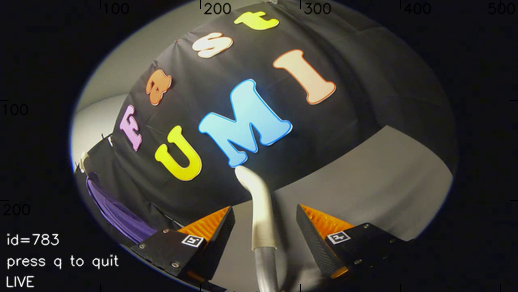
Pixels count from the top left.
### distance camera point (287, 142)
About 21.5 in

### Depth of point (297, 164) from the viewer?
About 22.8 in

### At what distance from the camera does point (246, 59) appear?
About 16.5 in

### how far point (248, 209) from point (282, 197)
About 4.1 in

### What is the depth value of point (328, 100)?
About 18.3 in

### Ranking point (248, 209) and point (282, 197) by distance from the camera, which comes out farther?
Point (248, 209)

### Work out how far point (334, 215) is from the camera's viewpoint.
About 5.9 in

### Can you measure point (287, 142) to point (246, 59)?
About 17.6 in

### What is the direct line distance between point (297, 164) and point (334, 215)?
About 17.0 in

